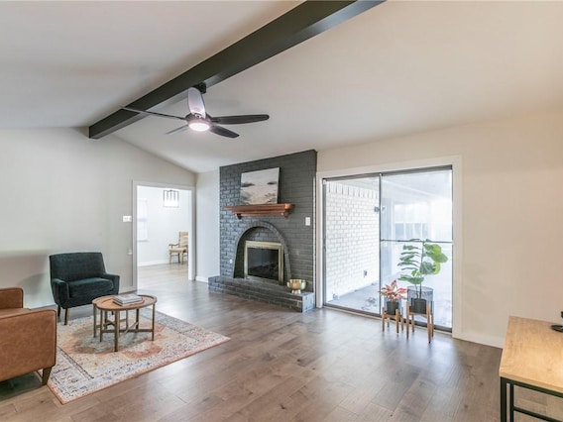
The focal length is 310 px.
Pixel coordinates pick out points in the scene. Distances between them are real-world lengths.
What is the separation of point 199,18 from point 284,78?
1.16 meters

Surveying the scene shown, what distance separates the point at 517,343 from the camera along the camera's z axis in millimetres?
1981

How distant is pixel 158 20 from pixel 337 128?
8.32 ft

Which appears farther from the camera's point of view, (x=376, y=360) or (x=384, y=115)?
(x=384, y=115)

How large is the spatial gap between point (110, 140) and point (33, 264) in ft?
8.01

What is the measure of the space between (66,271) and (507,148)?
19.4ft

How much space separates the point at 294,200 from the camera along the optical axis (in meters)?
5.16

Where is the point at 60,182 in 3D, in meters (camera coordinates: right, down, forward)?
(-3.67, -0.47, 4.98)

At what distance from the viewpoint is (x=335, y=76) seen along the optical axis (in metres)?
3.01

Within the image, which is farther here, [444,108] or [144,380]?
[444,108]

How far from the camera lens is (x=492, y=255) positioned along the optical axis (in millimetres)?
3463

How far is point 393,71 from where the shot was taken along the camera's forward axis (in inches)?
112

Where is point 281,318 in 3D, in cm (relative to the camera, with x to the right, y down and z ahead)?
(0, 150, 429)

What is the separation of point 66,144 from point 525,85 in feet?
20.2

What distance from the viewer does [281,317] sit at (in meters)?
4.34

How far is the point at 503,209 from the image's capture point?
339cm

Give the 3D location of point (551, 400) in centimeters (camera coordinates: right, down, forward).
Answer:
(201, 141, 239)

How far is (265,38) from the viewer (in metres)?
2.35

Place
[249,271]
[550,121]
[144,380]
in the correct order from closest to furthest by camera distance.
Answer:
[144,380] → [550,121] → [249,271]

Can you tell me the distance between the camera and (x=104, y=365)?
9.27 ft

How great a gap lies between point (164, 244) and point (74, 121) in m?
5.49

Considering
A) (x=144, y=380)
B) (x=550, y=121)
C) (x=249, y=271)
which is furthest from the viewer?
(x=249, y=271)

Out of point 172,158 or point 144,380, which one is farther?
point 172,158
